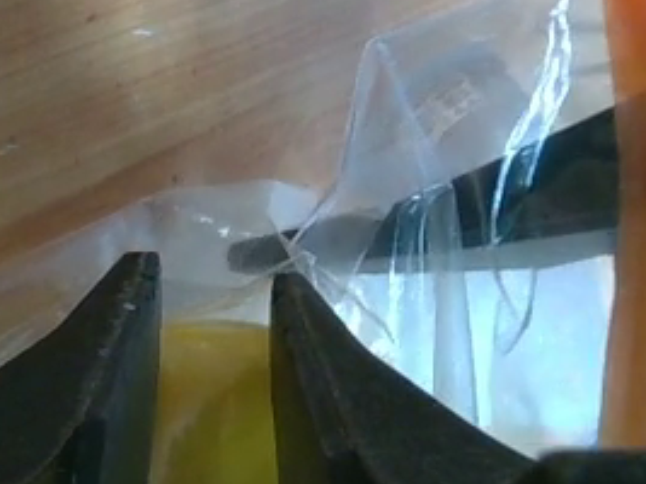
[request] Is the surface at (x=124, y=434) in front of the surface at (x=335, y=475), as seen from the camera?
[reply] no
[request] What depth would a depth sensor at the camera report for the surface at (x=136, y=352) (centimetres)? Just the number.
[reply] 11.8
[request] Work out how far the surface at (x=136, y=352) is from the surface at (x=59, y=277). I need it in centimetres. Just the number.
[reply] 5.3
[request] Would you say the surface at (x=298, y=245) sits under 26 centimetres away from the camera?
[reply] yes
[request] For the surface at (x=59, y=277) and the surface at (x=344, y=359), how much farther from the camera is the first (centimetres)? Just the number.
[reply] 6.0
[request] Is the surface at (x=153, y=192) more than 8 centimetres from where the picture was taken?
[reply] yes
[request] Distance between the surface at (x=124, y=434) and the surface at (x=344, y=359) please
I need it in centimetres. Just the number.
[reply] 2.6
